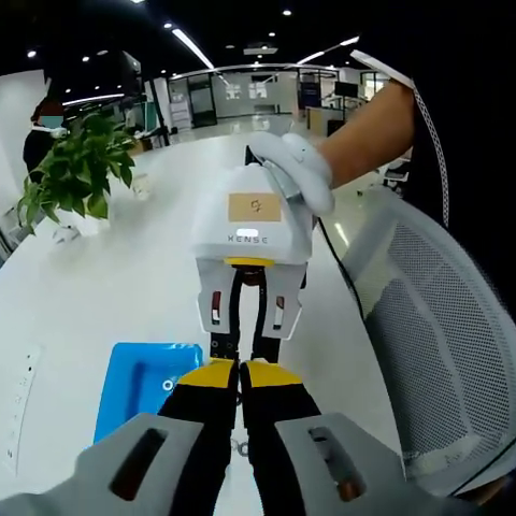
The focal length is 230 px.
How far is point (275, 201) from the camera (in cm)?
10.9
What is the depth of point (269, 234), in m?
0.107
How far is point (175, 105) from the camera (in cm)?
528.5
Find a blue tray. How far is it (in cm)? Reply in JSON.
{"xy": [143, 370], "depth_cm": 27.0}
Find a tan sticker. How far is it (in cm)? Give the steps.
Pixel: (246, 206)
Edges: (228, 207), (280, 207)
Span in pixels = 280 − 228 = 52 px
Physical span ≈ 2.5 cm
Distance = focal length × physical span / span in pixels = 230 × 2.5 / 52 = 11.1 cm
